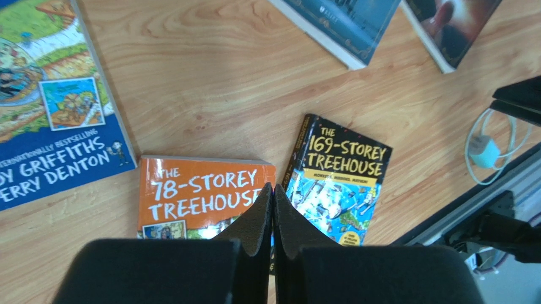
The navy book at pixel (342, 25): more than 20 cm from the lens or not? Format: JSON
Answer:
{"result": true}
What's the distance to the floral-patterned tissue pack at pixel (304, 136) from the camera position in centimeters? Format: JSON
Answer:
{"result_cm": null}
